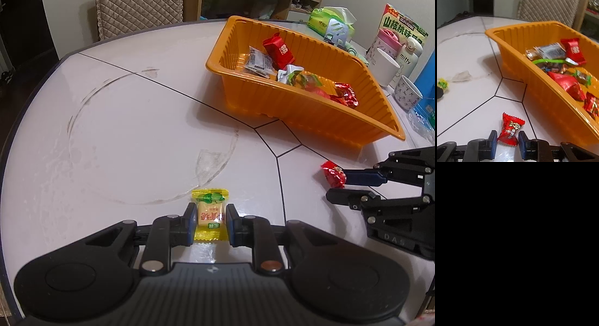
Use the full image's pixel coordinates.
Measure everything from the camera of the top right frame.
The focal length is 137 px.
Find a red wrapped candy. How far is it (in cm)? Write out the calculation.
Pixel: (510, 129)
Endpoints: (505, 143), (514, 116)
Apparent span = √((514 − 505)² + (143 − 116)²) = 28 px
Physical span ≈ 3.5 cm
Distance = focal length × physical span / apparent span = 137 × 3.5 / 28 = 17.1 cm
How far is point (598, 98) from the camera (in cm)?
19.6
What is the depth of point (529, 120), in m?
0.19
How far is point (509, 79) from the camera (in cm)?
24.0
